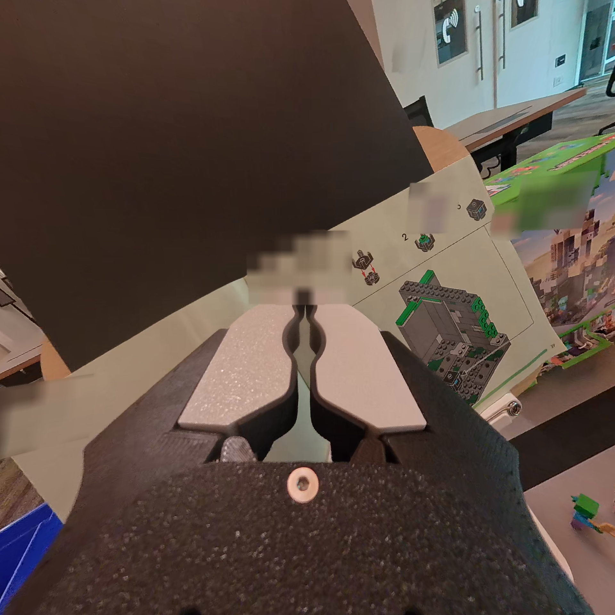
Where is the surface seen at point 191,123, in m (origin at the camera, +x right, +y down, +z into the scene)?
(-0.076, -0.121, 0.169)

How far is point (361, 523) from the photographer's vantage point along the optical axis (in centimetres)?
4.4

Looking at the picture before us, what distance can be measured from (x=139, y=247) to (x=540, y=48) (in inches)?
253.50

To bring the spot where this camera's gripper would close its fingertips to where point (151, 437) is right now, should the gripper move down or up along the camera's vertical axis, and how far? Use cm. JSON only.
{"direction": "down", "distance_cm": 3.9}

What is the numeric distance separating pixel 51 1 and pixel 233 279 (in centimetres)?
20.2

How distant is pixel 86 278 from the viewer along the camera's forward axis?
0.159m

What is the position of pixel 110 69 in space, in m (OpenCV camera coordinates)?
(-0.124, -0.150, 0.162)

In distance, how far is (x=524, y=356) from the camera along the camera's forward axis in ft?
0.677

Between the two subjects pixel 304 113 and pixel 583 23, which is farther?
pixel 583 23

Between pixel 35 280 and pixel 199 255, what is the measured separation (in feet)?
0.317

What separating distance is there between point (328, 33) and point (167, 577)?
0.920 ft

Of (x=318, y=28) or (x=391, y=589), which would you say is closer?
(x=391, y=589)

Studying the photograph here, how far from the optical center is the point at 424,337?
0.631 feet

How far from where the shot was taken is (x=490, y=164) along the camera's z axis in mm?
2840

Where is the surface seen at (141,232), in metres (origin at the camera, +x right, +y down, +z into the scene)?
(-0.105, -0.047, 0.164)

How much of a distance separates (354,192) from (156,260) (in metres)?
0.141

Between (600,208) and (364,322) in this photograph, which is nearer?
(364,322)

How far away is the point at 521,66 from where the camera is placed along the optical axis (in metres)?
3.936

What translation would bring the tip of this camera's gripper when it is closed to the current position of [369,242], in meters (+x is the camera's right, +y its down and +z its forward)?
(0.046, -0.038, 0.042)

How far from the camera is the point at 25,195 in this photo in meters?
0.155

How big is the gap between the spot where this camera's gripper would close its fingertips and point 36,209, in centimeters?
17.0

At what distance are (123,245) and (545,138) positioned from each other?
463.7cm

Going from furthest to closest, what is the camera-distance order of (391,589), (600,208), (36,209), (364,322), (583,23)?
(583,23)
(600,208)
(36,209)
(364,322)
(391,589)

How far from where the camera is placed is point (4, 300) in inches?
142.62

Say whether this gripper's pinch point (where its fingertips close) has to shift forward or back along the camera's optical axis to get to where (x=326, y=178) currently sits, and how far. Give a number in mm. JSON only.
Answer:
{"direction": "forward", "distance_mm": 38}

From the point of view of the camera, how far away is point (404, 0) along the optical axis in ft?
10.927

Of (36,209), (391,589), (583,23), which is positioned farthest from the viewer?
(583,23)
